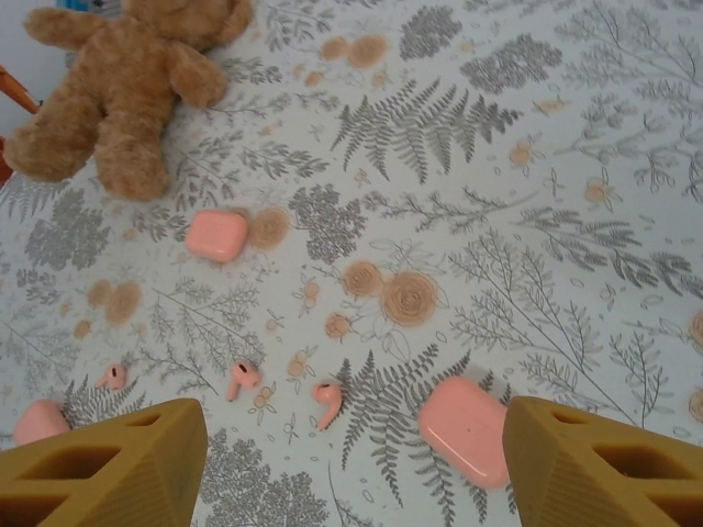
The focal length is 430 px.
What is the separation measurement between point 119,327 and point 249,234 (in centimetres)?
16.1

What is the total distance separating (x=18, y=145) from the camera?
409mm

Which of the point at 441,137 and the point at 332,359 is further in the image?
the point at 441,137

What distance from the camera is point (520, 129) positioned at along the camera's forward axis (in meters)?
0.317

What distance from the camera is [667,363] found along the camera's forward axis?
0.759 feet

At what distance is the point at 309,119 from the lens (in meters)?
0.411

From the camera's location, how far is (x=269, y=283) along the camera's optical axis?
360mm

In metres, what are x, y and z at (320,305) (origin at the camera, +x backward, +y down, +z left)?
(-0.332, 0.033, 0.025)

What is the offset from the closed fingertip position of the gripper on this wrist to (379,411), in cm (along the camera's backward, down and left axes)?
(-19.1, 6.4, -1.7)

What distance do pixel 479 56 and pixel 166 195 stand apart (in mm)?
334

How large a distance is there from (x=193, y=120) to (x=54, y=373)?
30.2 cm

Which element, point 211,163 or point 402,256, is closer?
point 402,256

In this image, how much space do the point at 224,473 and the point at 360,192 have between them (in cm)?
23.8

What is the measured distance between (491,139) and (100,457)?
0.317 metres

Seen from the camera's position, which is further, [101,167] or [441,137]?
[101,167]

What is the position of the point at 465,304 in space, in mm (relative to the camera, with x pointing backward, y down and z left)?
(-287, 28, -75)

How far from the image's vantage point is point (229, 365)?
34.7 cm

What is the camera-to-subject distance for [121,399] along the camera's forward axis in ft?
1.248

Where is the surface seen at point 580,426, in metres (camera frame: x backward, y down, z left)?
(-0.076, 0.029, -0.041)

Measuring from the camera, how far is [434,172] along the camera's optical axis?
0.333 meters

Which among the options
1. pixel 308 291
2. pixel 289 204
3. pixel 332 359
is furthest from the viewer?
pixel 289 204

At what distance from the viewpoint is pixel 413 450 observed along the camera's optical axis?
0.268 meters

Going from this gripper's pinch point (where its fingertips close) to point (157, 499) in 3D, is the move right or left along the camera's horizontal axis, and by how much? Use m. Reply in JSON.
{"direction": "left", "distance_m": 0.034}

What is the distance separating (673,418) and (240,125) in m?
0.426

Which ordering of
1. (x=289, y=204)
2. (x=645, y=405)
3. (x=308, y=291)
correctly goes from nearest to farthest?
(x=645, y=405) < (x=308, y=291) < (x=289, y=204)

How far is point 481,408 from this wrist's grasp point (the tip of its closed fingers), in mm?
171

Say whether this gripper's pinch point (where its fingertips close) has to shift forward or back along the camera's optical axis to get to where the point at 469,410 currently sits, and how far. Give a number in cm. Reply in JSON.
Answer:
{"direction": "forward", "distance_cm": 14.9}
